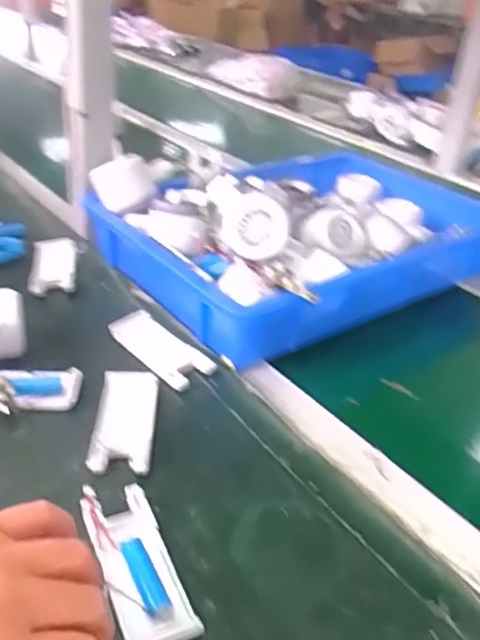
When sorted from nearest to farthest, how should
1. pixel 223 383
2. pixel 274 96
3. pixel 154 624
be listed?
pixel 154 624, pixel 223 383, pixel 274 96

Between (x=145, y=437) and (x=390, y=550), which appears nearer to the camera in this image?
(x=390, y=550)

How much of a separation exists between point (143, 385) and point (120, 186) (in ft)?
0.795

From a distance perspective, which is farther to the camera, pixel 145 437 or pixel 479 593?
pixel 145 437

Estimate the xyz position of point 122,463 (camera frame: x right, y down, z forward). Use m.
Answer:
(-0.084, 0.102, 0.435)

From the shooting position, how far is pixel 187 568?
14.74 inches

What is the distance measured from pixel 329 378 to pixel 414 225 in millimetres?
214

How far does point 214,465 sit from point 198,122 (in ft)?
4.476

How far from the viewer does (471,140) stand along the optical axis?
3.548ft

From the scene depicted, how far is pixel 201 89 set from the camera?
60.77 inches

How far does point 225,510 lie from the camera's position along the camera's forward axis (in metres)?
0.412

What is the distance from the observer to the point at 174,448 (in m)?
0.453

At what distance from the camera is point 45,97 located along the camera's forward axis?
161.0 centimetres

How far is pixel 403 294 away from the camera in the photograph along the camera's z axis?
0.633 m

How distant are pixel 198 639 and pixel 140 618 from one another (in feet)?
0.111

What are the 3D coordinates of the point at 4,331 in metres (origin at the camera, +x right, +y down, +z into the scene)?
(-0.190, 0.010, 0.488)

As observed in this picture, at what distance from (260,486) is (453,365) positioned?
0.370 metres

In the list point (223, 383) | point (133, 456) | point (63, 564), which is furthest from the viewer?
point (223, 383)

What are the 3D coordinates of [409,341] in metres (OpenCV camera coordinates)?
(0.200, 0.025, 0.729)

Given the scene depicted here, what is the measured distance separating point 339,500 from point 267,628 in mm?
109

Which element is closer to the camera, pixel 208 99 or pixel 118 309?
pixel 118 309

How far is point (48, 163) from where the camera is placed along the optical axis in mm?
1780

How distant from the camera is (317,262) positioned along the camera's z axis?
0.589 m
